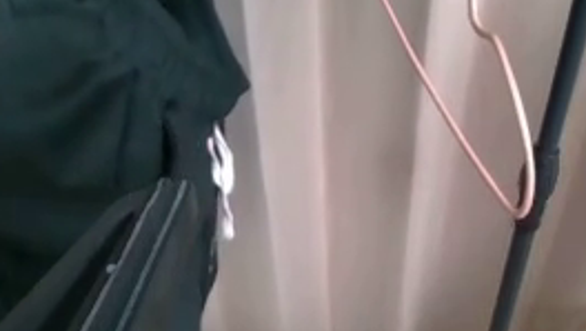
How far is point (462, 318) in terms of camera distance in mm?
1315

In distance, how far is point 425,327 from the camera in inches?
51.55

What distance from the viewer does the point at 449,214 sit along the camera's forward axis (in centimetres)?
113.8

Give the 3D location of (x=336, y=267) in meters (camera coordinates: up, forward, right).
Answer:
(-0.167, 1.175, 0.072)

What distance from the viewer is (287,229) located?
1.06 meters

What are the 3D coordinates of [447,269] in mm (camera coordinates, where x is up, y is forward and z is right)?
(-181, 1225, 269)

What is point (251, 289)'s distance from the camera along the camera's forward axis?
3.665 ft

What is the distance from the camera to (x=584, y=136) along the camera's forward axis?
1032 millimetres

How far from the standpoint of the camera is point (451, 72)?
0.94 metres

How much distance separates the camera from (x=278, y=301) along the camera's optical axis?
112.7 centimetres

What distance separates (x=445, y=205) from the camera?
1117 millimetres

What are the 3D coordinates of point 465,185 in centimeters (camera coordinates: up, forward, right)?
(-3.0, 110.1, 26.8)
